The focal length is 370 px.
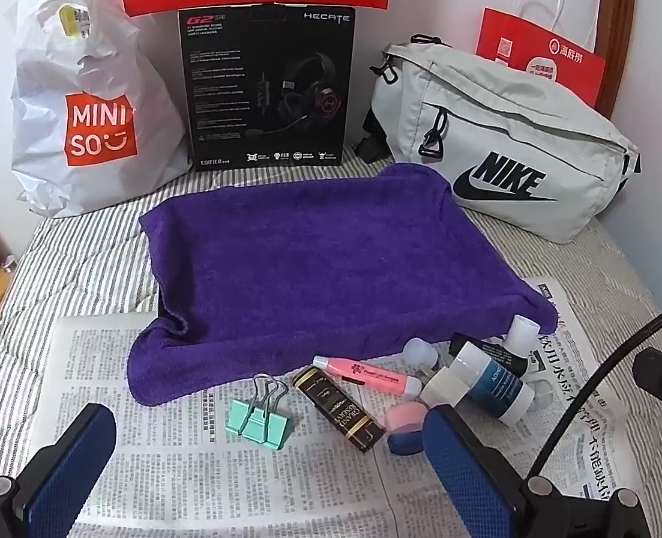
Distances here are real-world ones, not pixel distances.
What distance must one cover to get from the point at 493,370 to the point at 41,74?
0.510 metres

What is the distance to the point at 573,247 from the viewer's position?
47.2 centimetres

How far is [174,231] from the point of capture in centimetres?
34.9

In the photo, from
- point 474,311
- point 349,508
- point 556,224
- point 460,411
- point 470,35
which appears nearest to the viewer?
point 349,508

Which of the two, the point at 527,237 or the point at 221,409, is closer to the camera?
the point at 221,409

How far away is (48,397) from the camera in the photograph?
225mm

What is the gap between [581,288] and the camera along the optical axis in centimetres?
40.4

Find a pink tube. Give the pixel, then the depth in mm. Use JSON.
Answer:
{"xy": [366, 371], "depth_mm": 277}

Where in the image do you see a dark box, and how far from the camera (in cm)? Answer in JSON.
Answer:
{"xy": [338, 414], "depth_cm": 25.2}

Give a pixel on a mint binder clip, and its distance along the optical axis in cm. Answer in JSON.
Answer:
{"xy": [257, 422], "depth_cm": 23.9}

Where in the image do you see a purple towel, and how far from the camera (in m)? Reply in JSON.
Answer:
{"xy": [311, 269], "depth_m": 0.360}

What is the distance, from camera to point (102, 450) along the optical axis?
8.1 centimetres

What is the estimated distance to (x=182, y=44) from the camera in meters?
0.353

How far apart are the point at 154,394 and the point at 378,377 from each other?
173 millimetres

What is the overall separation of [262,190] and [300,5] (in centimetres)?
23.4

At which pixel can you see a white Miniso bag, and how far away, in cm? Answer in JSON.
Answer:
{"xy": [83, 106], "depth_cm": 30.6}

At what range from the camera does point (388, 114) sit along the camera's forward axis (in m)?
0.495

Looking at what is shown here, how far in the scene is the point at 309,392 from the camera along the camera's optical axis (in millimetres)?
263

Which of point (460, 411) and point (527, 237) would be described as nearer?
point (460, 411)

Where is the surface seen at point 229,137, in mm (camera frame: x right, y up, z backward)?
(-130, 179, -460)

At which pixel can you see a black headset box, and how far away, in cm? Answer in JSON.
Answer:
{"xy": [269, 88], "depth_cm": 42.3}

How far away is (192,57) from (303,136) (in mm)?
182

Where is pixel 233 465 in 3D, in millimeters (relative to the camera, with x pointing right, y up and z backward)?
(-64, -135, -221)
